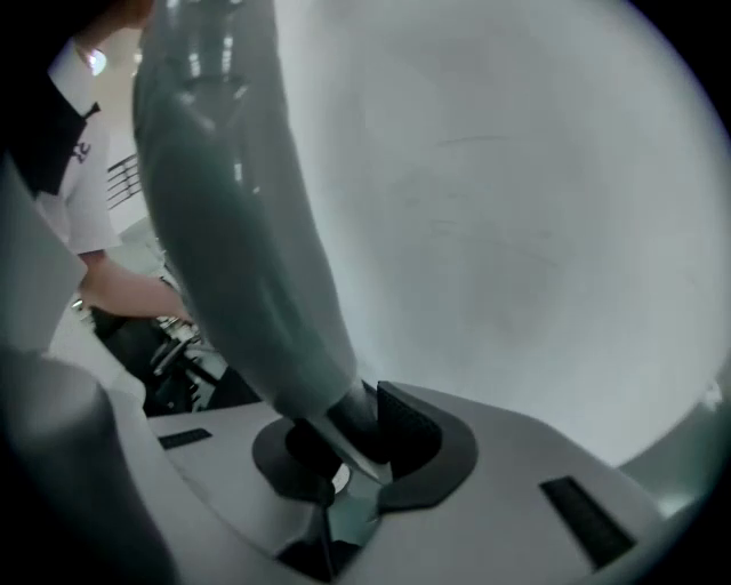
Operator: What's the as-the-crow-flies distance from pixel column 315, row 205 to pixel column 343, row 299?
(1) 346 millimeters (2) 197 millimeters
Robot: 1
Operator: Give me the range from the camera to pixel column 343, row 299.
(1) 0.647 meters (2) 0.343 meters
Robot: 1
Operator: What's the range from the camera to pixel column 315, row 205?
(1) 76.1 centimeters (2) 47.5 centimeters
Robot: 2
